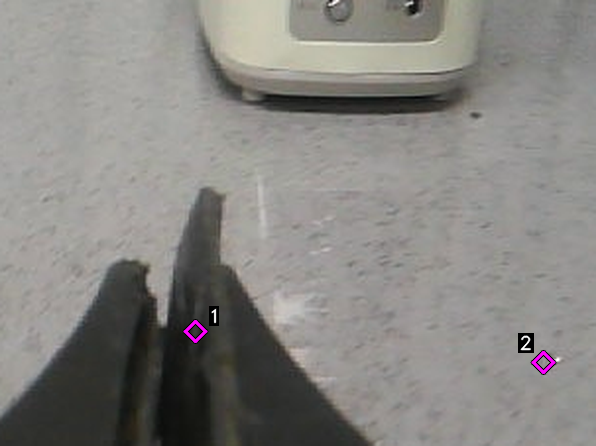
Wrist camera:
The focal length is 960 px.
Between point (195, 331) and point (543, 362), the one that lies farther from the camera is point (543, 362).
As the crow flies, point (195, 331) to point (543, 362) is 26.0 centimeters.
